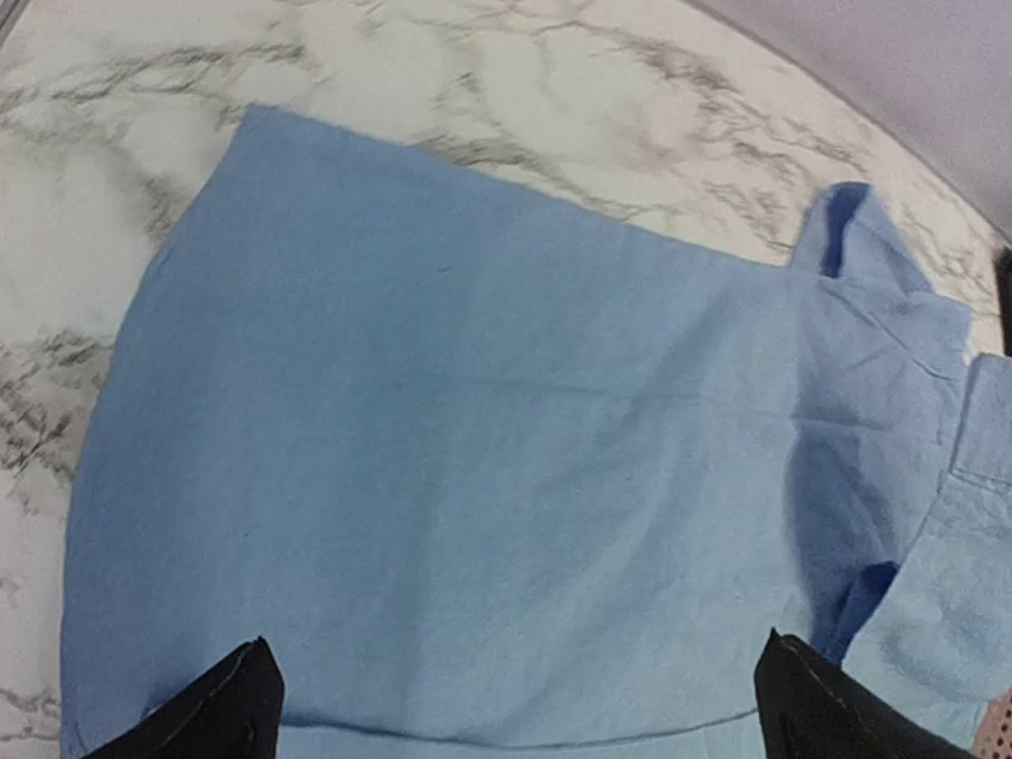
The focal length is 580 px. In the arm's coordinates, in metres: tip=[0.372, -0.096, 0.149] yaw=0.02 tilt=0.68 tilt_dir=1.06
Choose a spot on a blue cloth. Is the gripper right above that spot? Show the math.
Blue cloth: pixel (515, 455)
Spot straight below the gripper: (388, 563)
Error right in the picture ≈ 0.055 m
Error up in the picture ≈ 0.043 m
Picture right, in the arm's axes = (cos(yaw), sin(yaw)) = (cos(0.02), sin(0.02)) = (1.000, 0.020)
Picture up, in the arm's axes = (-sin(yaw), cos(yaw)) = (-0.020, 1.000)
Move = error right × picture right + error up × picture up = 0.055 × (1.000, 0.020) + 0.043 × (-0.020, 1.000) = (0.054, 0.044) m
Target = tip + move = (0.372, -0.096) + (0.054, 0.044) = (0.426, -0.052) m
Length of the move = √(0.054² + 0.044²) = 0.070 m
Lined up (within 0.02 m)? 0.070 ≥ 0.02, so no
